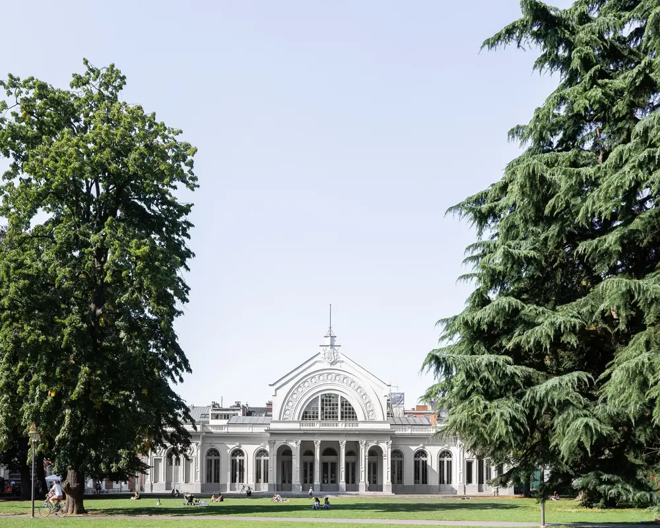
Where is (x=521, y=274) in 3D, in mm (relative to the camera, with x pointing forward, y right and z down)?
(14523, 3565, 202)

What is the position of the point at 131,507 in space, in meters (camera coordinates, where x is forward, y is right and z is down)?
(33.06, -8.39, 10.32)

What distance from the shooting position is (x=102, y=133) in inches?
1061

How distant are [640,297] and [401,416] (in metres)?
53.3

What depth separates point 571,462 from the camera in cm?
1342

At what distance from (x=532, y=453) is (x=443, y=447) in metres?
45.7

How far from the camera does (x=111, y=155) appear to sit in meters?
26.9

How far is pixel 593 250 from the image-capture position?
43.9 ft

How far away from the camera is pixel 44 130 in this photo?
2819cm

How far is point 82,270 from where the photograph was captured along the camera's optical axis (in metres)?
27.1

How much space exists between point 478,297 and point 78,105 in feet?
63.2

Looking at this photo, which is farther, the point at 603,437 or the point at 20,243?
the point at 20,243

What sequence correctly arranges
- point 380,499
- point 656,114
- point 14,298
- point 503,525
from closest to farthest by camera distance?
1. point 656,114
2. point 503,525
3. point 14,298
4. point 380,499

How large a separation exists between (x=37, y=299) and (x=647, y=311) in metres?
19.9

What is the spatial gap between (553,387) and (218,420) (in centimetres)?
5041

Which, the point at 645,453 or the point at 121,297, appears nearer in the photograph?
the point at 645,453

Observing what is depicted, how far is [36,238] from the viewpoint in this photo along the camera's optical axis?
27203 mm

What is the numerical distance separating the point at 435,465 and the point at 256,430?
539 inches

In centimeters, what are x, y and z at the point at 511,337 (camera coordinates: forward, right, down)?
(1406, 326, 132)

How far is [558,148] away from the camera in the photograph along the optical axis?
1477cm

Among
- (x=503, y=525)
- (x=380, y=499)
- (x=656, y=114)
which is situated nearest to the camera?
(x=656, y=114)

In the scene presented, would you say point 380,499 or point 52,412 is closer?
point 52,412

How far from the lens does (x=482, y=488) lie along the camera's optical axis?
5725 cm
